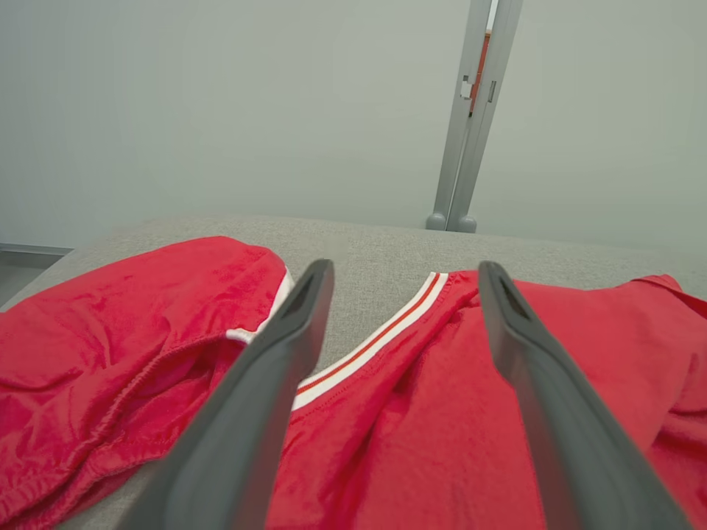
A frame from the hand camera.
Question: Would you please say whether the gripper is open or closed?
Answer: It is open.

Question: So how far away from us is the surface at (455, 208) in this picture?
Answer: approx. 718 mm

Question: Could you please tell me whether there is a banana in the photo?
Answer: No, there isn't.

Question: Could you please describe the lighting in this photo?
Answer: The scene is lit brightly and fairly evenly, with only soft shadows.

Question: What's the distance from my viewpoint to the red garment @ (409, 442)?
Answer: approx. 175 mm

Question: is the surface at (403, 301) nearer to camera compared to the surface at (180, 46)
Answer: yep

